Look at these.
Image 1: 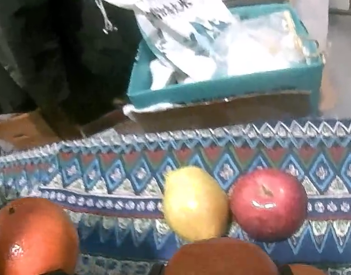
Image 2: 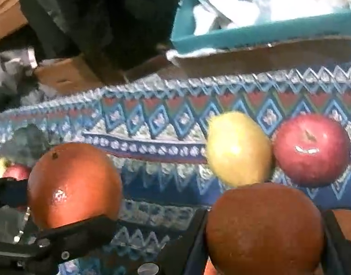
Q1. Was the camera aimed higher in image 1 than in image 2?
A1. yes

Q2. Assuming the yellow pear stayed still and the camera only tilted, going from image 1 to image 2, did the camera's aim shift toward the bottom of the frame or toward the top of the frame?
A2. toward the bottom of the frame

